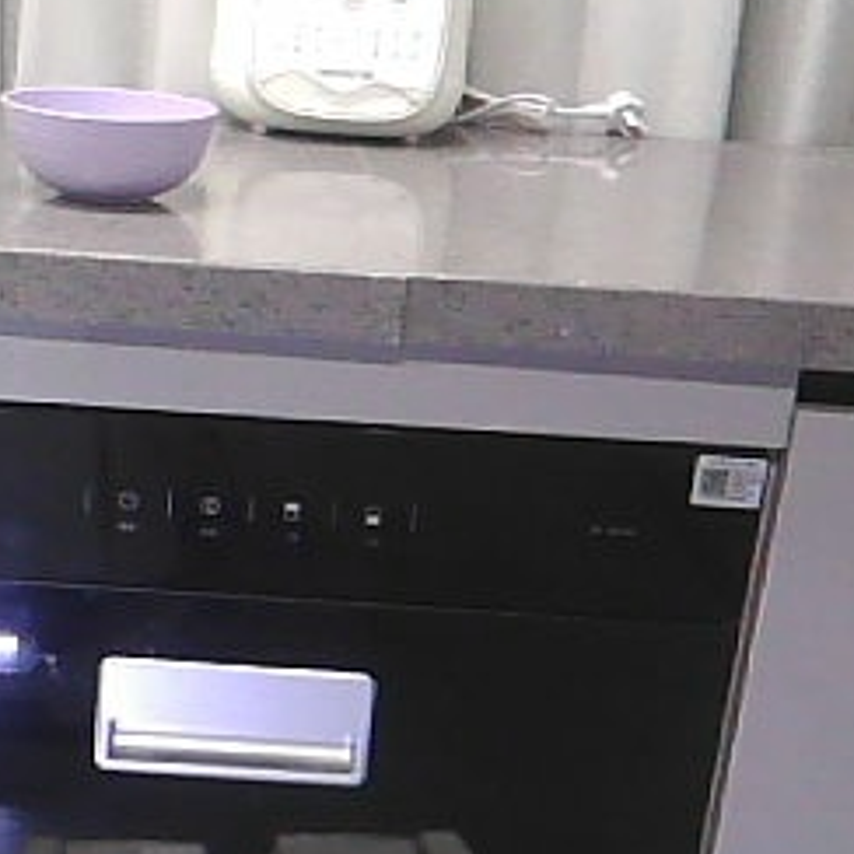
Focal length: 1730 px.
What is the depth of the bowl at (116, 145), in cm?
102.4
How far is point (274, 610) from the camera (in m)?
1.01
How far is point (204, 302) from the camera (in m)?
0.93
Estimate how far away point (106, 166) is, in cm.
101.3
